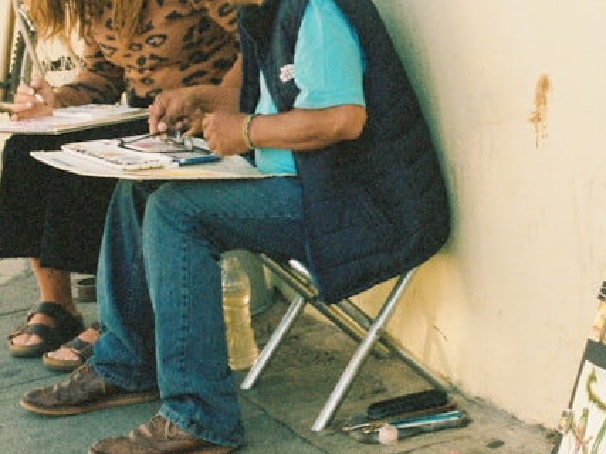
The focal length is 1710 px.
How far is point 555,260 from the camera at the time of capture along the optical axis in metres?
4.00

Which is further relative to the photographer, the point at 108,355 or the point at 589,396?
the point at 108,355

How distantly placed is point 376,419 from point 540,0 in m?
1.18

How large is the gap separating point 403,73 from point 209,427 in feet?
3.27

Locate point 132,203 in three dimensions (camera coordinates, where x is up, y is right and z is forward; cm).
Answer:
(6, -45, 455)

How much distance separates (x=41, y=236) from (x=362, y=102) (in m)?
1.46

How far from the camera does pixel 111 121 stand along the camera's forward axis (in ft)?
15.6

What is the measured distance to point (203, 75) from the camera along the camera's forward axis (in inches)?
190

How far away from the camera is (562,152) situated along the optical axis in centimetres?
389

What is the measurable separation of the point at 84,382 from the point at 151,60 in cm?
91

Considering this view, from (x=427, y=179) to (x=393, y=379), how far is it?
691mm

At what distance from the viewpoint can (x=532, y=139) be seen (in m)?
3.99

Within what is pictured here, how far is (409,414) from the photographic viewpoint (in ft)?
14.3

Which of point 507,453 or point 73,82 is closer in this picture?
point 507,453

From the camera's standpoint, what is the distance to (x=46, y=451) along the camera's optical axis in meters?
4.47

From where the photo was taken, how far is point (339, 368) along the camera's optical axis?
15.9ft

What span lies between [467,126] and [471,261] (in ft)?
1.17

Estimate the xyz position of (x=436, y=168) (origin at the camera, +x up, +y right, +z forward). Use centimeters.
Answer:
(15, 33, 428)

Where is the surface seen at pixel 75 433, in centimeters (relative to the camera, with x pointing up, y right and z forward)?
(-54, -60, 456)

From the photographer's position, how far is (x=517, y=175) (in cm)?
407
